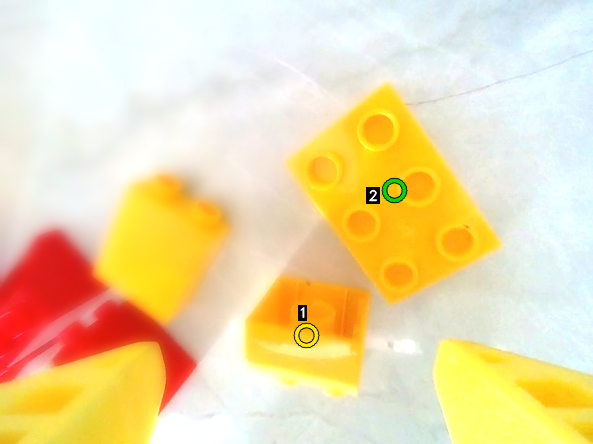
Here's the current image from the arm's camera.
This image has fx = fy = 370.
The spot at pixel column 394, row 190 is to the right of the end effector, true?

yes

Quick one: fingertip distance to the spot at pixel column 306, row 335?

0.007 m

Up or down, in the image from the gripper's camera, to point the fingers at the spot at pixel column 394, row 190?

up

